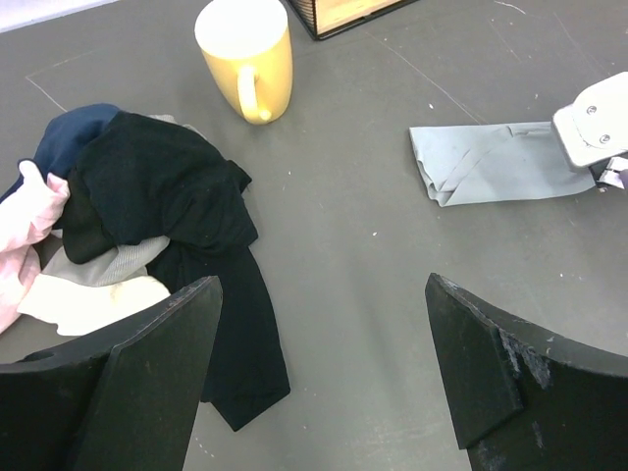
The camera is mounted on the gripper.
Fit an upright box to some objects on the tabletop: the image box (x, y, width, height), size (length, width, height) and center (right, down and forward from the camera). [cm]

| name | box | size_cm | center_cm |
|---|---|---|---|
| gray folded cloth | [41, 236, 129, 52] | [10.6, 3.9, 4.5] | [-17.9, 3.0, 34.2] |

